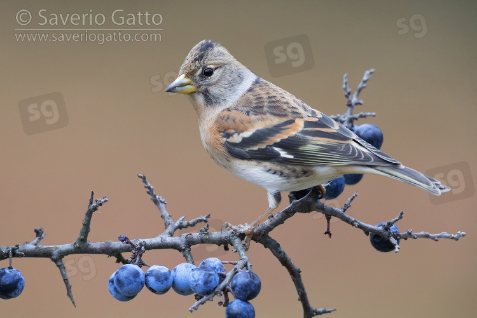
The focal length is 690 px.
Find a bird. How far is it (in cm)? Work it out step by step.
Pixel: (274, 131)
Endpoints: (175, 80), (438, 194)
Span in pixels = √((438 - 175)² + (194 - 80)²) = 287 px
Actual span ≈ 14.1 cm
Distance = focal length × actual span / span in pixels = 690 × 14.1 / 287 = 33.9 cm
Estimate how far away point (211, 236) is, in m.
0.300
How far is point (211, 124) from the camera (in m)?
0.350
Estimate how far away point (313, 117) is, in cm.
34.9
